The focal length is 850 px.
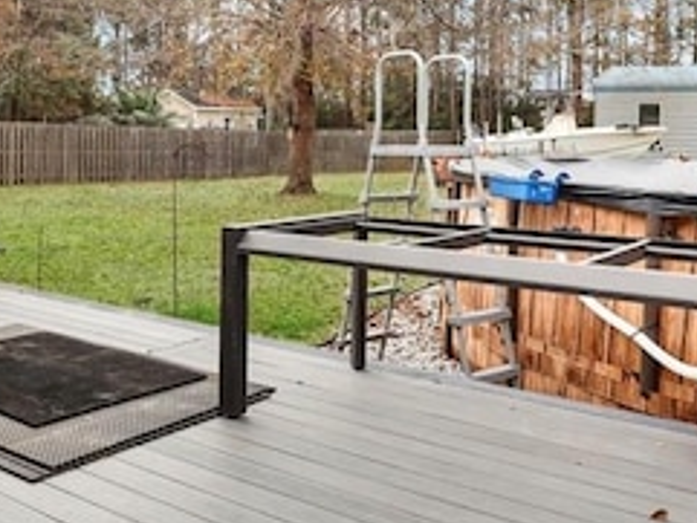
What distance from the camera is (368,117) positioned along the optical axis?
75.4 ft

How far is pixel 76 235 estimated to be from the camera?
890 cm

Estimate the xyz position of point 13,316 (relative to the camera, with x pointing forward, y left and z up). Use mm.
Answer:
(4885, 2008, -327)

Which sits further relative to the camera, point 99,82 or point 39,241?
point 99,82

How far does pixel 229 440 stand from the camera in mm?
3104

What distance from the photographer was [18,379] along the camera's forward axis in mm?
3646

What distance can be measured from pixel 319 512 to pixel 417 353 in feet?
11.3

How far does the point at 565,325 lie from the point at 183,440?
2.56 meters

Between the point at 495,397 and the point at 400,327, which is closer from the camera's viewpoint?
the point at 495,397

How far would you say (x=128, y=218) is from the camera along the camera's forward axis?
1032 cm

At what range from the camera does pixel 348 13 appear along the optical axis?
43.4 ft

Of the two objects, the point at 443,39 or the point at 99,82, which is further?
the point at 99,82

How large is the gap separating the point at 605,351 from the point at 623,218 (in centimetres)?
90

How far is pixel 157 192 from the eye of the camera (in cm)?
1409

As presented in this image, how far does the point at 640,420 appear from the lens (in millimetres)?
3488

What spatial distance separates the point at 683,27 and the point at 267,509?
74.5 feet

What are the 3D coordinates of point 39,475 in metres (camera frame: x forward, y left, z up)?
(2.70, 1.00, -0.68)

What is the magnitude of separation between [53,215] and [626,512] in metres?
9.19

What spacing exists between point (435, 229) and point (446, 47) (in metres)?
11.7

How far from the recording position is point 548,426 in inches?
134

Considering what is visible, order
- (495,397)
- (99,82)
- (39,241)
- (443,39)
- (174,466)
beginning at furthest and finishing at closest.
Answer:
(99,82), (443,39), (39,241), (495,397), (174,466)

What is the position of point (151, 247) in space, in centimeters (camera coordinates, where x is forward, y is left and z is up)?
(834, 200, 15)

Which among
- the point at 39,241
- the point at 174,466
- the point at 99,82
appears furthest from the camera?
the point at 99,82
